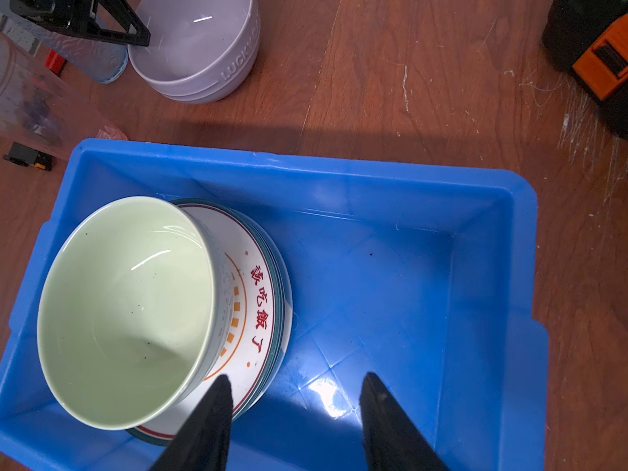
How far is it, along the gripper's heading, from the fingertips to the blue plastic bin at <406, 243> (mm)? Answer in a sentence.
=> The approach-axis offset between the TCP and the blue plastic bin at <406, 243> is 158 mm.
Is the blue plastic bin at <406, 243> located on the left relative to the gripper in this image?
=> no
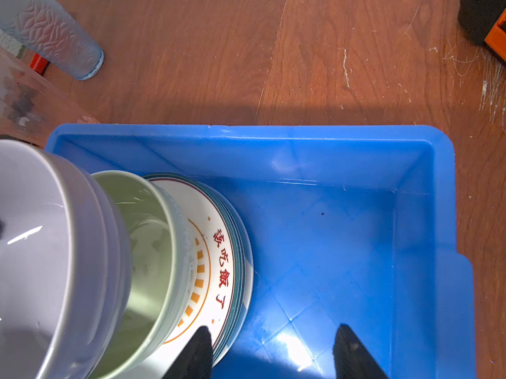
How far is it, along the gripper's heading, from the fingertips to the blue plastic bin at <342, 197> (mm)? Answer in a sentence.
=> The approach-axis offset between the TCP and the blue plastic bin at <342, 197> is 170 mm.
Is the blue plastic bin at <342, 197> located on the left relative to the gripper in this image?
=> no
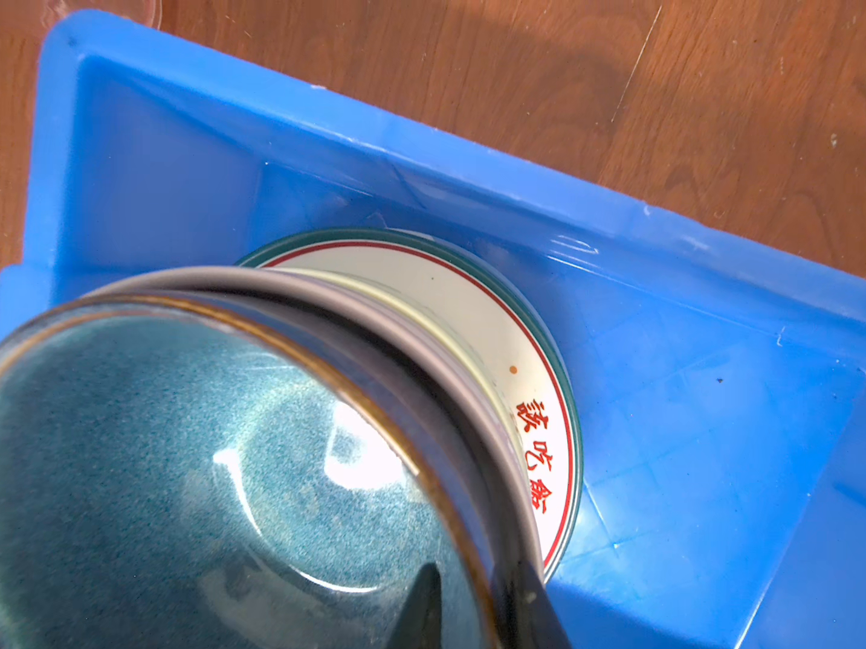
How far is it, along the gripper's heading, from the fingertips to the blue plastic bin at <822, 559> (mm)? Answer in a sentence.
=> The approach-axis offset between the TCP and the blue plastic bin at <822, 559> is 77 mm.
Is the glazed blue-grey ceramic bowl at <222, 504> located on the left relative to the gripper in this image?
=> yes
